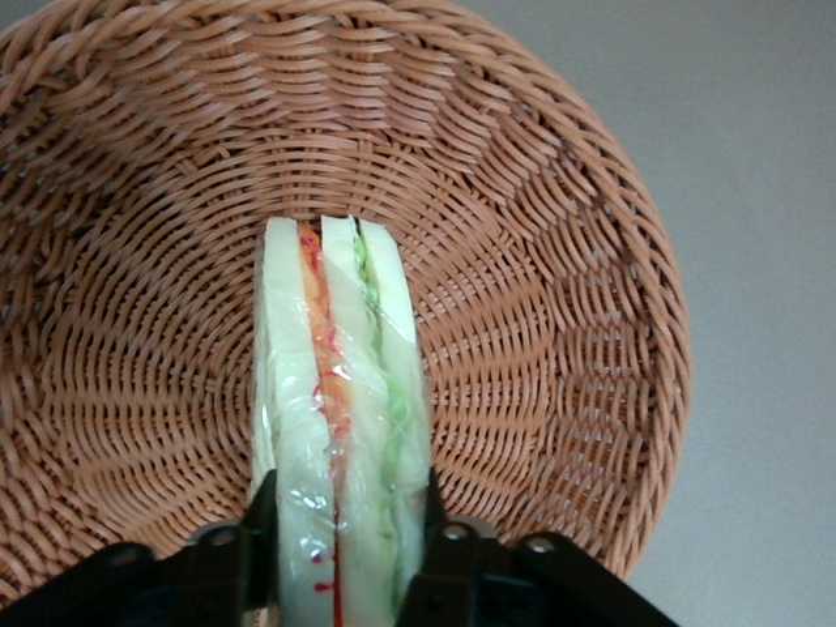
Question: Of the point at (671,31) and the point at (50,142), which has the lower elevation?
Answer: point at (671,31)

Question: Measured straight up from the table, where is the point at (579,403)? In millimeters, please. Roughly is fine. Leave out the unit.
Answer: 23

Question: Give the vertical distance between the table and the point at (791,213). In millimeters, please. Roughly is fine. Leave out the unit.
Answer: 0

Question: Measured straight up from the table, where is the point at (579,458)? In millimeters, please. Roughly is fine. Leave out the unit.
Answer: 26

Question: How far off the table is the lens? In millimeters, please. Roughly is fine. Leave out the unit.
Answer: 227

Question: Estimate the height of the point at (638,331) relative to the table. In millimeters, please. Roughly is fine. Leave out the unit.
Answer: 45

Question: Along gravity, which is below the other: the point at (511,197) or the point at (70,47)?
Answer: point at (511,197)

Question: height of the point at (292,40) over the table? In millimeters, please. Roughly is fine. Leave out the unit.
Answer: 43

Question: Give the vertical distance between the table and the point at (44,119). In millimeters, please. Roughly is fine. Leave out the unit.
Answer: 43

